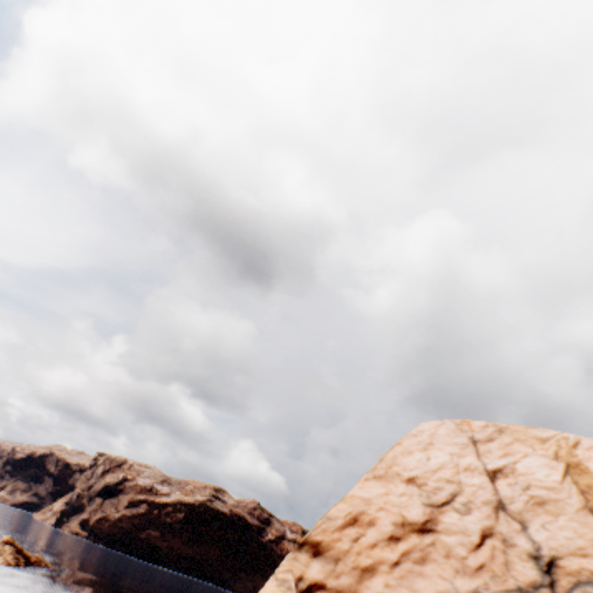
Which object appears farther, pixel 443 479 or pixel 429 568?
pixel 443 479

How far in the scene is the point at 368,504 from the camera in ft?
161

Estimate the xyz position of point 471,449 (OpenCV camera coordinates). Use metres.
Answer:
(17.02, 15.68, 52.86)

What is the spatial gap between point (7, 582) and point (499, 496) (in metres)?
43.2

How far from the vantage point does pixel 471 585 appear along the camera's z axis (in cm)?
4145

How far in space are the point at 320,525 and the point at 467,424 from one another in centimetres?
1963

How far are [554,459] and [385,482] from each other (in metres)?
15.2

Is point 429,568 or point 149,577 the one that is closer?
point 429,568

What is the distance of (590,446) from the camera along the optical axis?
1818 inches

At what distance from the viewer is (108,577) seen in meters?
59.5

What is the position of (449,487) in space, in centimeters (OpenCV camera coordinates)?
(1407, 1834, 4946)

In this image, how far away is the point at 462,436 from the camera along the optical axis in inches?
2159

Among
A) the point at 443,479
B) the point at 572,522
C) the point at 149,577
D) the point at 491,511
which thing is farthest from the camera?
the point at 149,577

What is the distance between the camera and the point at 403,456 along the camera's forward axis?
176ft

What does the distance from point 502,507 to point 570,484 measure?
19.0 ft

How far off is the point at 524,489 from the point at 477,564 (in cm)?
825

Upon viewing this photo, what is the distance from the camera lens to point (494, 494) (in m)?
47.8

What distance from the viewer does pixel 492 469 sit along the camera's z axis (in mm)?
50006

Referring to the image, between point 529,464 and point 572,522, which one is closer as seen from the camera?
point 572,522

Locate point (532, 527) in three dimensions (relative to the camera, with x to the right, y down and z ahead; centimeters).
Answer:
(1925, 1950, 4401)

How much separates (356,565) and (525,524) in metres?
14.5

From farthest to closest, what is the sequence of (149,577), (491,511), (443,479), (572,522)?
(149,577) → (443,479) → (491,511) → (572,522)

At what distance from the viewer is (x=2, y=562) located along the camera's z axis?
46.8 meters
